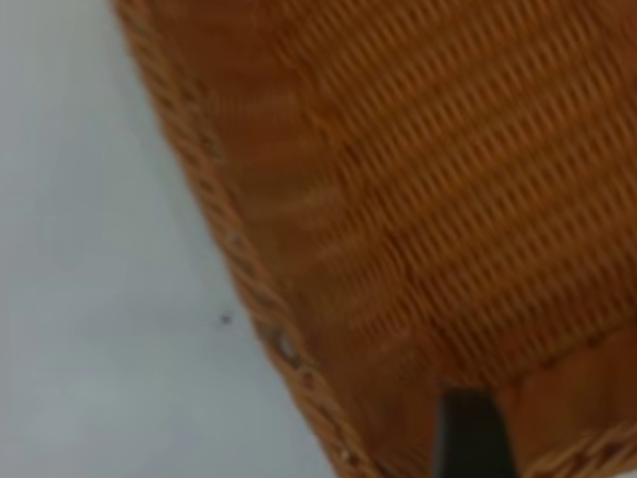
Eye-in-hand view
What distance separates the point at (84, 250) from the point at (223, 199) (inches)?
Close to 6.1 inches.
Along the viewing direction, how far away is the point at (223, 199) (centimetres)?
Approximately 34.2 centimetres.
